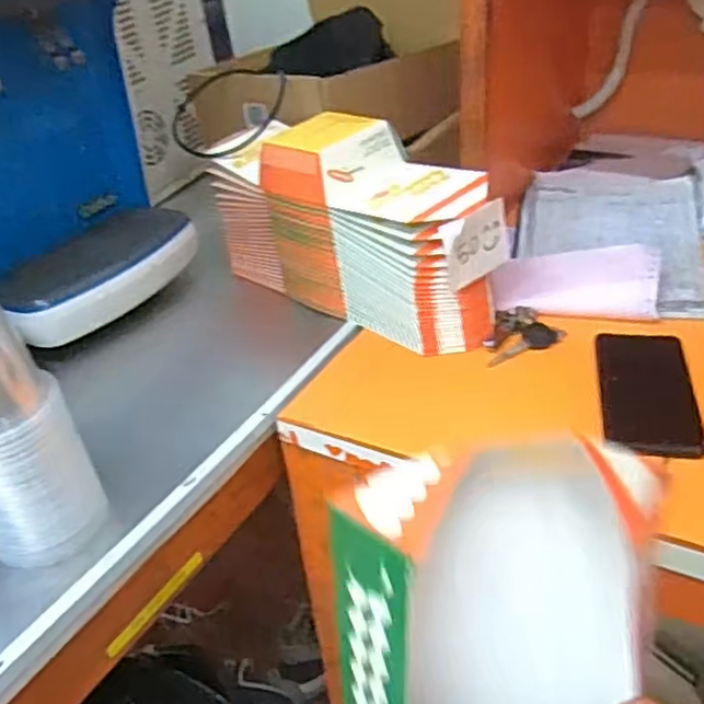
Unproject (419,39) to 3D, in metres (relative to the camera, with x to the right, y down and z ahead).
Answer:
(0.098, -0.447, 1.116)

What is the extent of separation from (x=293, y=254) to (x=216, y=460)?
267 millimetres

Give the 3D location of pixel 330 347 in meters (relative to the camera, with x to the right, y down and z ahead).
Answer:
(-0.023, -0.002, 0.766)

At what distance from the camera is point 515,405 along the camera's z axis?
67.8cm

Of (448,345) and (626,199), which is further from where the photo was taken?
(626,199)

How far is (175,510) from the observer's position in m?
0.592

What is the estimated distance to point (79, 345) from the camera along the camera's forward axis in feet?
2.661

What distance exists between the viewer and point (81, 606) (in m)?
0.526

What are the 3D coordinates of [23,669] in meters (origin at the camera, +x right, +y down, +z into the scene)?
(-0.221, 0.215, 0.491)

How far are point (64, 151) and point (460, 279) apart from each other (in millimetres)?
458

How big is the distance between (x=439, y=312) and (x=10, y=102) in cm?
47.0

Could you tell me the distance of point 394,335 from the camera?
2.429 ft

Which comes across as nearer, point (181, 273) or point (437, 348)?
point (437, 348)

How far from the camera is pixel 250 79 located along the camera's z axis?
924 millimetres

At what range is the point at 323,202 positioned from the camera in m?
0.722

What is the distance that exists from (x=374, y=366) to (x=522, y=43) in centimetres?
57.7

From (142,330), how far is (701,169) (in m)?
0.703

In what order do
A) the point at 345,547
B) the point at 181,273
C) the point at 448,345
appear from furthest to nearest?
1. the point at 181,273
2. the point at 448,345
3. the point at 345,547

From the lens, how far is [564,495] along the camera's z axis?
229mm

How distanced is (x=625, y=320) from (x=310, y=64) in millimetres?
490

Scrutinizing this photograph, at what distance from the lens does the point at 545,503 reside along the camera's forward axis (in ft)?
0.755

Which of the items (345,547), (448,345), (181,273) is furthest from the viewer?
(181,273)
